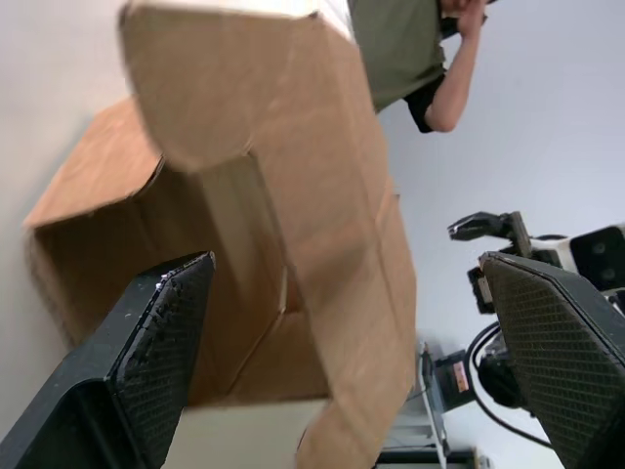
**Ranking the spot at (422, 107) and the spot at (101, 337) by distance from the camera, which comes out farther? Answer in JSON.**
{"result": "spot at (422, 107)"}

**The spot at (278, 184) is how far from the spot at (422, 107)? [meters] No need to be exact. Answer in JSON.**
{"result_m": 0.98}

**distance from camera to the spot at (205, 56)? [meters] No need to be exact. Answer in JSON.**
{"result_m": 0.07}

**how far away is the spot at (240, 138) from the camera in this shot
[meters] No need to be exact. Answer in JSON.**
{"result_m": 0.08}

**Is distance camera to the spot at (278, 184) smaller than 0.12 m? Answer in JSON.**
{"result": true}

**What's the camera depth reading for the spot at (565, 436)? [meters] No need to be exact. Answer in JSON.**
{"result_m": 0.07}

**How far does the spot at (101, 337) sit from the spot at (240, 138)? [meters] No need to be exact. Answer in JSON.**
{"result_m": 0.05}

